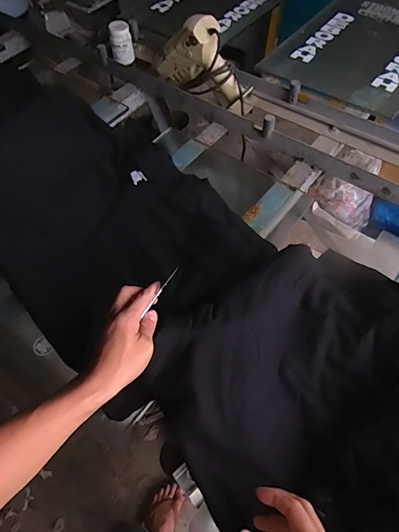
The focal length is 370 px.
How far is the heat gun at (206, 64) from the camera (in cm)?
97.3
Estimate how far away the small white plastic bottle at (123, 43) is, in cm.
112.9
